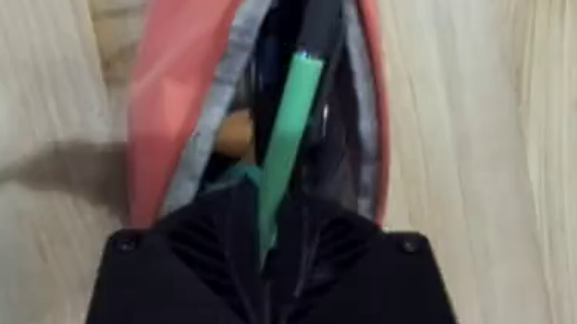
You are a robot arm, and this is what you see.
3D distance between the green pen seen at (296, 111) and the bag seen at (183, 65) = 2.0 inches
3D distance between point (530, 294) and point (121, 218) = 9.5 inches
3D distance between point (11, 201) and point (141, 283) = 5.9 inches
